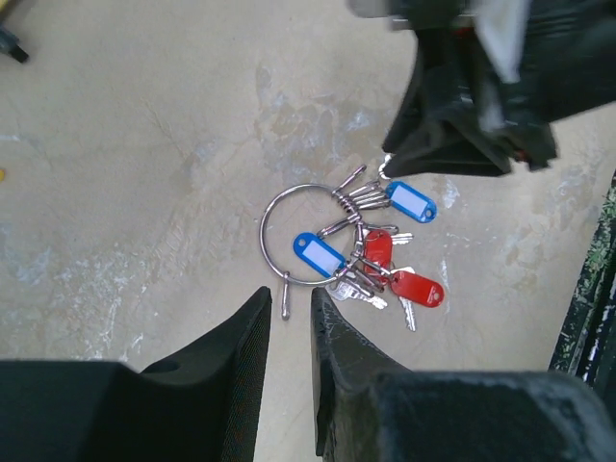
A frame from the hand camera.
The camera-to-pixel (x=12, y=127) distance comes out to 11.6 inches.
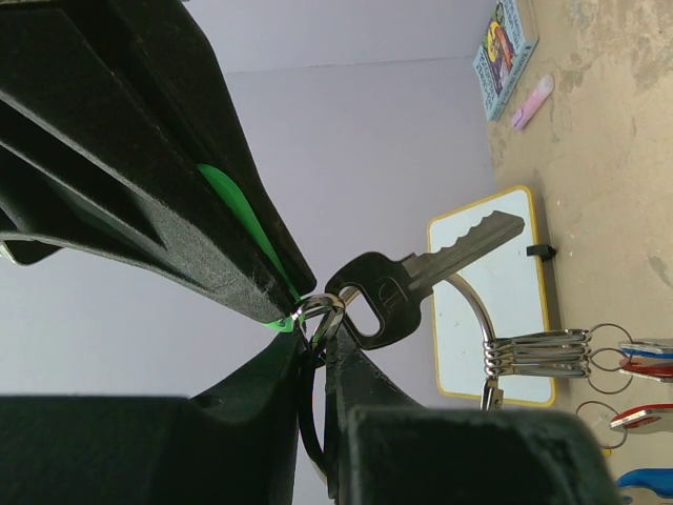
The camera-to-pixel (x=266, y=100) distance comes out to 34.4 inches.
